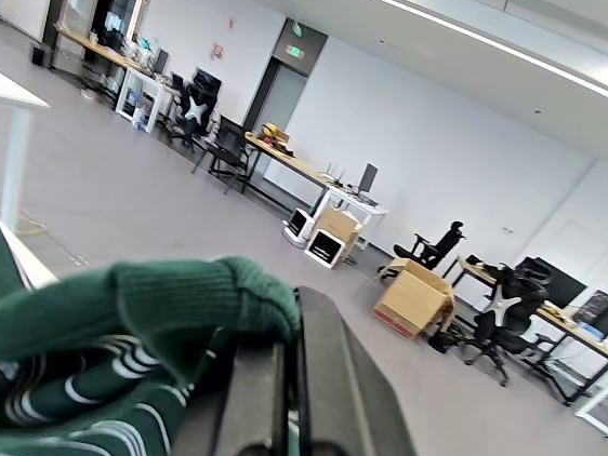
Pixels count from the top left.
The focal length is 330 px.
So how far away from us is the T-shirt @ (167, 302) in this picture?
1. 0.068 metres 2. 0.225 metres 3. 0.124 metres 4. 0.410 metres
1.
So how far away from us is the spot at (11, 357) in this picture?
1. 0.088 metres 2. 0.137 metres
1.
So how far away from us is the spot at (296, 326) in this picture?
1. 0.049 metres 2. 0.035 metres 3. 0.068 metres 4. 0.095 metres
3.
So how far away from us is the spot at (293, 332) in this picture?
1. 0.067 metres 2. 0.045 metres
1.
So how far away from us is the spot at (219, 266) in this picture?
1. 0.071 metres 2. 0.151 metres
1.
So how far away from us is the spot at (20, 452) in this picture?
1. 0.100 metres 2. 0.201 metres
1.
